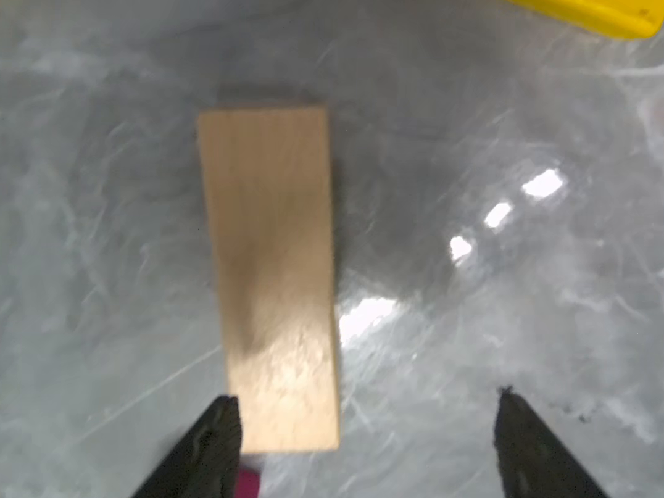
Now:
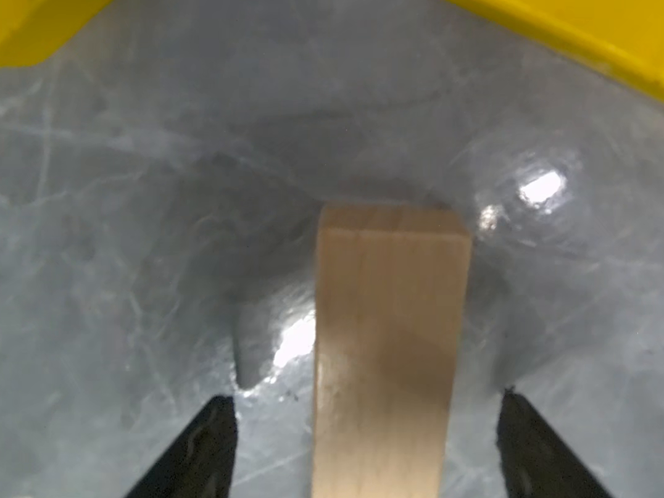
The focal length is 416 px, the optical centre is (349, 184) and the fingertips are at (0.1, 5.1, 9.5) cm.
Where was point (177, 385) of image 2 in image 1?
[112, 284]
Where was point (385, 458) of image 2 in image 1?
[283, 318]
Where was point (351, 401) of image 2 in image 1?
[246, 267]
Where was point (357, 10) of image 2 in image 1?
out of view
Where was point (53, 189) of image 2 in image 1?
out of view
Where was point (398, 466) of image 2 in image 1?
[295, 323]
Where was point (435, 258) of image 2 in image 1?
[296, 130]
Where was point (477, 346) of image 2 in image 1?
[366, 229]
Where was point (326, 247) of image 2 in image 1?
[205, 130]
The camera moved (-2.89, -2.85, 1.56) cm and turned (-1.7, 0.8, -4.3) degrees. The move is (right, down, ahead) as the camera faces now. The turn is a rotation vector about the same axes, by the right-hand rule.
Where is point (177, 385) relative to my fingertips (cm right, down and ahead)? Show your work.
In image 1: (112, 284)
Lens distortion: small
Without the rotation = (112, 284) rotated by (1.7, -0.8, 4.3) degrees = (99, 254)
Disparity in y = 254 − 385 = -131 px
Pixels from centre = 254 − 184 = 70 px
Depth = (focal length × move down − pixels from centre × move ahead) / disparity = (416 × (-2.85) − 70 × 1.56) / (-131) = (-1185.6 − 109.2) / (-131) = -1294.8 / (-131) = 9.9 cm
Right of the camera ≈ -4.1 cm
Down from the camera ≈ 4.5 cm
From the fingertips = (right, down, depth) − fingertips = (-4.1, 4.5, 9.9) − (0.1, 5.1, 9.5) = (-4.2, -0.6, 0.4) cm
Between the fingers? maybe
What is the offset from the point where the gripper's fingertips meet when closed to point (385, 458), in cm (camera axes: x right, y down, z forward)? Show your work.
In image 1: (283, 318)
Lens distortion: small
Without the rotation = (283, 318) rotated by (1.7, -0.8, 4.3) degrees = (268, 299)
Disparity in y = 299 − 458 = -159 px
Pixels from centre = 299 − 184 = 115 px
Depth = (focal length × move down − pixels from centre × move ahead) / disparity = (416 × (-2.85) − 115 × 1.56) / (-159) = (-1185.6 − 179.4) / (-159) = -1365 / (-159) = 8.6 cm
Right of the camera ≈ 0.7 cm
Down from the camera ≈ 5.3 cm
From the fingertips = (right, down, depth) − fingertips = (0.7, 5.3, 8.6) − (0.1, 5.1, 9.5) = (0.6, 0.2, -0.9) cm
Between the fingers? yes
